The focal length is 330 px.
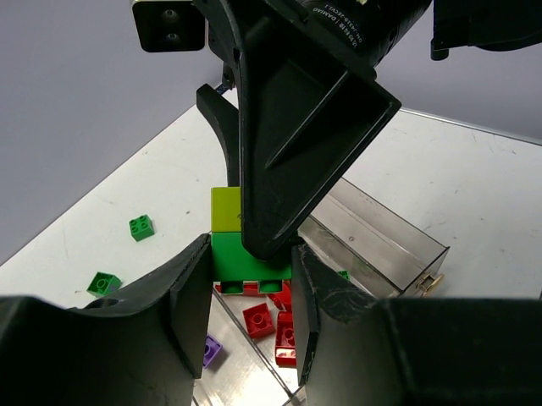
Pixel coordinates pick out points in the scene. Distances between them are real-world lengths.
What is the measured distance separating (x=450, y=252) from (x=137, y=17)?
1.450 ft

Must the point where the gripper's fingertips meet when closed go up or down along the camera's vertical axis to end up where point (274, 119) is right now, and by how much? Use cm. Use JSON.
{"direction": "up", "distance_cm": 5.1}

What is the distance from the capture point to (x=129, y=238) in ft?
1.808

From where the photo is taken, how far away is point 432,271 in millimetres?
396

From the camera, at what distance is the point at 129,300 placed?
0.076 metres

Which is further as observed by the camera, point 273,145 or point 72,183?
point 72,183

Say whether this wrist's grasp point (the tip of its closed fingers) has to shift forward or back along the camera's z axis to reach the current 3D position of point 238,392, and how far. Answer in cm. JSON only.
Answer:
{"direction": "forward", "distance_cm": 23.1}

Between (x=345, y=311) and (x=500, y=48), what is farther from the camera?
(x=500, y=48)

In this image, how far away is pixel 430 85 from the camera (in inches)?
24.20

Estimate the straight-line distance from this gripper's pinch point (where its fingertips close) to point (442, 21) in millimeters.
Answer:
152

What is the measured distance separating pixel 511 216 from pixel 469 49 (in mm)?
285

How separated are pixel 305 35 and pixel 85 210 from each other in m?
0.598

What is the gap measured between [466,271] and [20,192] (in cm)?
68.1

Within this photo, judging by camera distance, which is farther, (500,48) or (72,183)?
(72,183)

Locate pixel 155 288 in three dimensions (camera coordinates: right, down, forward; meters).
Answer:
(-0.028, 0.021, 0.086)

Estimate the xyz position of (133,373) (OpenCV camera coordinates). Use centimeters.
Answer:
(-2.4, 3.1, 6.1)

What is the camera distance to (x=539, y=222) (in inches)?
17.50

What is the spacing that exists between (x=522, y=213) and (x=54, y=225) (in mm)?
755

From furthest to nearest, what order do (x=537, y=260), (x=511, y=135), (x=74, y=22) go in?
(x=511, y=135) → (x=74, y=22) → (x=537, y=260)

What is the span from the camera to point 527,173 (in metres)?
0.495

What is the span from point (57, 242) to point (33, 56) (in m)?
0.299

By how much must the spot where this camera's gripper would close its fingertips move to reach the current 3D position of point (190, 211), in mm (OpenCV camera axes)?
(-120, -9, 417)

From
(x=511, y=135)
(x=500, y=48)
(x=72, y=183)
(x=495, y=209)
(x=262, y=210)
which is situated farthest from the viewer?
(x=72, y=183)

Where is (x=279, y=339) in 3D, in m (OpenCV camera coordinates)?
(0.017, 0.158, 0.392)

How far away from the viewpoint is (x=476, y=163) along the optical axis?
1.716 feet

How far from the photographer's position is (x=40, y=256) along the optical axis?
559 mm

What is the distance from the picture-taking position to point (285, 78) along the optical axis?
137 mm
